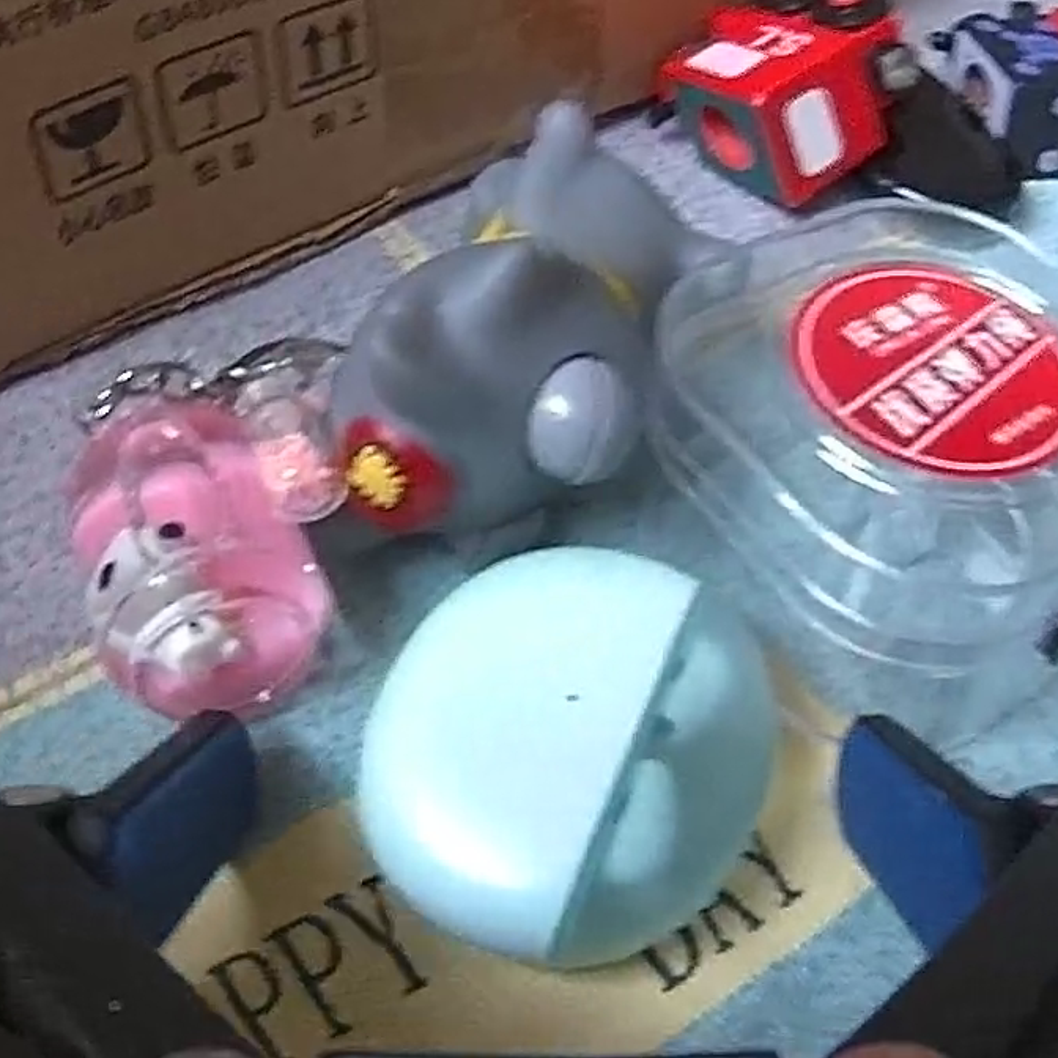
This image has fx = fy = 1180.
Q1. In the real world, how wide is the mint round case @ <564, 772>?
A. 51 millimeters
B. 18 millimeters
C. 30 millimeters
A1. A

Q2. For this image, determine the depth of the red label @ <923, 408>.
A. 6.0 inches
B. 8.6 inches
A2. A

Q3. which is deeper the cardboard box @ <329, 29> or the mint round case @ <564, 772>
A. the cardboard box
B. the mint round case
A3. A

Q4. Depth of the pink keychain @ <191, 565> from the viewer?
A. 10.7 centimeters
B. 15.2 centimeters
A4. B

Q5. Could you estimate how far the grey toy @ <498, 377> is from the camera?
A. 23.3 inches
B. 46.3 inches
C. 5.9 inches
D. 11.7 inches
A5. C

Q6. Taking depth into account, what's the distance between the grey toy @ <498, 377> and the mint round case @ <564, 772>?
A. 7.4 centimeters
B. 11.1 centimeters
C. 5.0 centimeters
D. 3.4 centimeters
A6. C

